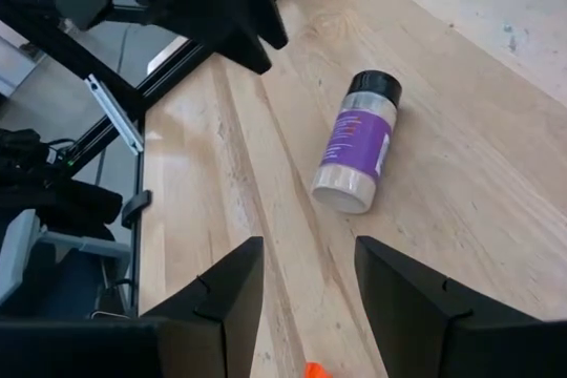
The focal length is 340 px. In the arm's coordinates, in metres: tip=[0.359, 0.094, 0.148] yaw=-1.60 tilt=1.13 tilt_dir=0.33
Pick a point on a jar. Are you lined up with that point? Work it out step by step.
Jar: at (359, 142)
Spot straight below the gripper: (438, 340)
Gap right in the picture ≈ -0.007 m
Gap up in the picture ≈ 0.130 m
Picture right, in the arm's axes = (cos(yaw), sin(yaw)) = (cos(-1.60), sin(-1.60)) = (-0.029, -1.000)
Picture up, in the arm's axes = (-sin(yaw), cos(yaw)) = (1.000, -0.029)
Move = gap right × picture right + gap up × picture up = -0.007 × (-0.029, -1.000) + 0.130 × (1.000, -0.029) = (0.130, 0.003) m
New position = tip + move = (0.359, 0.094) + (0.130, 0.003) = (0.489, 0.097) m
Distance to move = √(0.130² + 0.003²) = 0.130 m
Lined up (within 0.02 m)? 0.130 ≥ 0.02, so no
